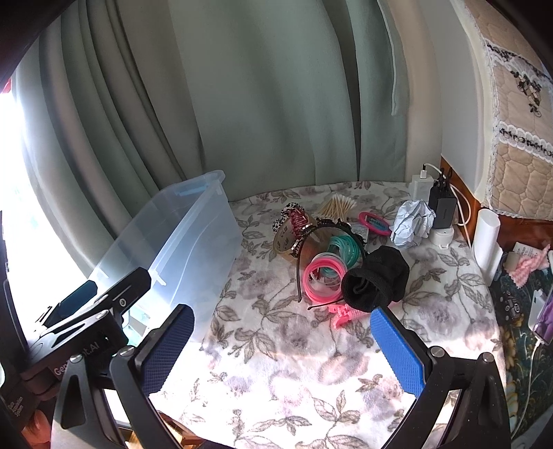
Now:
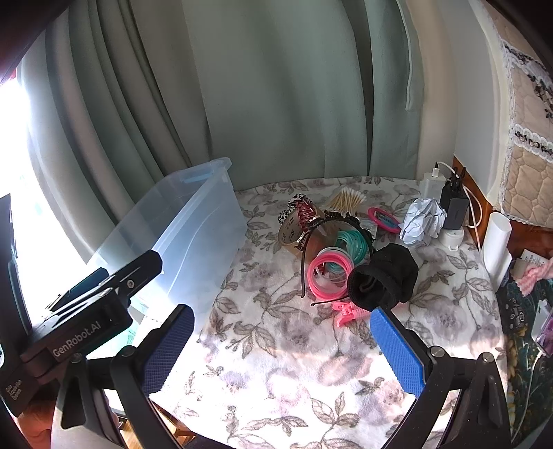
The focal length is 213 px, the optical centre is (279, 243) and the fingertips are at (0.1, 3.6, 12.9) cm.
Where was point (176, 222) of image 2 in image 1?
[175, 235]
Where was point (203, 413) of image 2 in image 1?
[209, 418]
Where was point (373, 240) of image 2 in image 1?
[365, 243]
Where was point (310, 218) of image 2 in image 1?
[302, 225]
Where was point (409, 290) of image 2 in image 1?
[401, 289]
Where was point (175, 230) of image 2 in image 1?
[174, 243]
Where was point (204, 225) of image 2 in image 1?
[201, 236]
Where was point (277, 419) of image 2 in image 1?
[281, 419]
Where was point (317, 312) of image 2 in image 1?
[314, 316]
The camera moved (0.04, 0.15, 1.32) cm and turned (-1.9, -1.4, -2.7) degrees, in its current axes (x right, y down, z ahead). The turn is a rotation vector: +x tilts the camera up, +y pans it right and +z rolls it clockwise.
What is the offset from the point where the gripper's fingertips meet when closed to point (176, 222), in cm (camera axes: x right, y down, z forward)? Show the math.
In image 1: (175, 235)
Lens distortion: small
Corrected for the turn = (175, 235) rotated by (1.9, 1.4, 2.7) degrees = (182, 223)
Disparity in x = 182 - 176 = 6 px, too small to triangulate
Depth by eye ~ 24.1 cm
Right of the camera ~ -12.9 cm
Down from the camera ~ -2.5 cm
From the fingertips = (right, down, depth) - fingertips = (-12.9, -2.5, 24.1) - (0.1, 3.6, 12.9) = (-13.0, -6.1, 11.2) cm
Would the fingertips close on that exact spot? no
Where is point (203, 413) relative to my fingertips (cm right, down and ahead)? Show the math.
In image 1: (209, 418)
Lens distortion: too large to triangulate
Depth by eye ~ 20.7 cm
Right of the camera ~ -10.5 cm
Down from the camera ~ 23.3 cm
From the fingertips = (right, down, depth) - fingertips = (-10.5, 23.3, 20.7) - (0.1, 3.6, 12.9) = (-10.6, 19.7, 7.8) cm
Would the fingertips close on that exact spot? no
